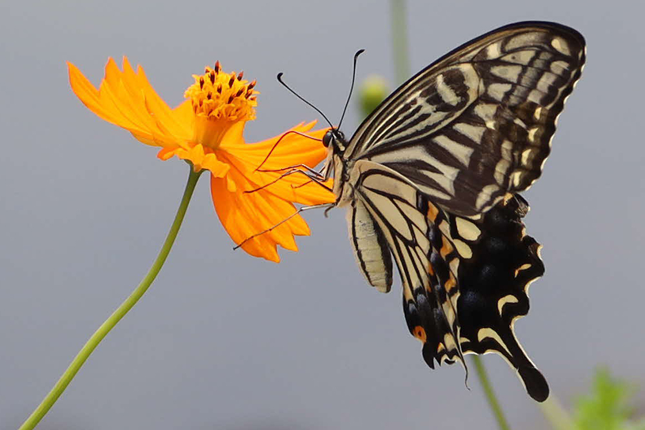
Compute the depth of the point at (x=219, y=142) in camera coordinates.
22.6 centimetres

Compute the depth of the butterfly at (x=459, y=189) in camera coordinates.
22.5 centimetres

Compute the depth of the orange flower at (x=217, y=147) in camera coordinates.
22.5 centimetres

